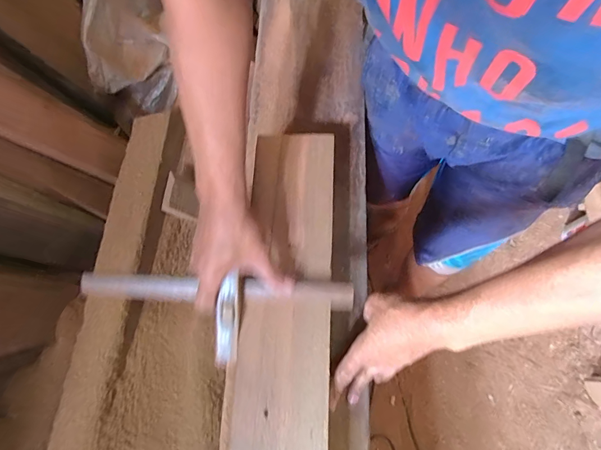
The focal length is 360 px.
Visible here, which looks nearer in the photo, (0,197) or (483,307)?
(483,307)

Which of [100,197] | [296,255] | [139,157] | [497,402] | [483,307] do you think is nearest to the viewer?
[483,307]

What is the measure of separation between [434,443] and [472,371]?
0.247m

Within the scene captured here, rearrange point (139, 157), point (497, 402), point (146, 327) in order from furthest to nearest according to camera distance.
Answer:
1. point (497, 402)
2. point (139, 157)
3. point (146, 327)

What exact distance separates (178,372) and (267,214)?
0.384m

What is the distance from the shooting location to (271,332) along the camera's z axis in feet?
1.454

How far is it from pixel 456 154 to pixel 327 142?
0.199 metres

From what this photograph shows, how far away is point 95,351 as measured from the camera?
637 millimetres

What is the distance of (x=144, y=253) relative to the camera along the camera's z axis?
0.729 meters

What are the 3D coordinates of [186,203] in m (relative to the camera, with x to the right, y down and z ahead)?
(-0.249, -0.047, 0.785)

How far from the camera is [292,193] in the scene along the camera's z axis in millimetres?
503

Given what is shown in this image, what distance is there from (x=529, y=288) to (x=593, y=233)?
6.8cm

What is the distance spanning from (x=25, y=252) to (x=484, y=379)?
1304 mm

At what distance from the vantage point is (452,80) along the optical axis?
1.194 feet

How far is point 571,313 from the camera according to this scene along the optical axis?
0.301 meters

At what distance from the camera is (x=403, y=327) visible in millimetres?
402

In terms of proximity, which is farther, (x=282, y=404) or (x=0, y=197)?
(x=0, y=197)

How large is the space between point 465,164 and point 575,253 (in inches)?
11.53

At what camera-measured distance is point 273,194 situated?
0.504 metres

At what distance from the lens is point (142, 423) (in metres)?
0.627

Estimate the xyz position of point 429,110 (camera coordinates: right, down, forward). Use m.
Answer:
(0.181, -0.160, 0.501)

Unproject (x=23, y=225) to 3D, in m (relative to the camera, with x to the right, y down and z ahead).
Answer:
(-0.599, 0.001, 0.776)
